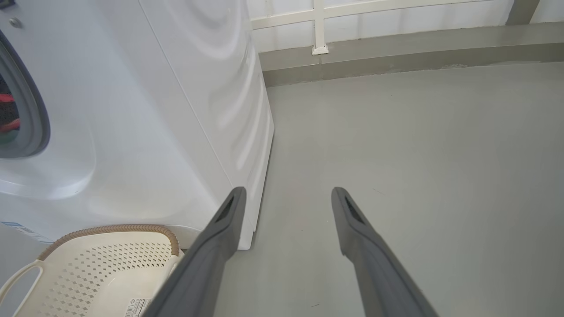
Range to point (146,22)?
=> 0.187 m
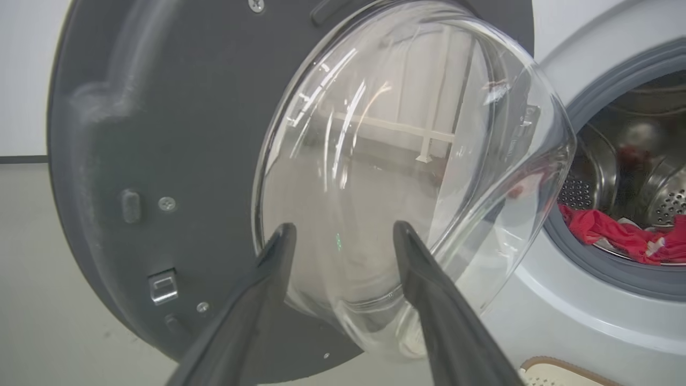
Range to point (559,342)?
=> 0.430 m
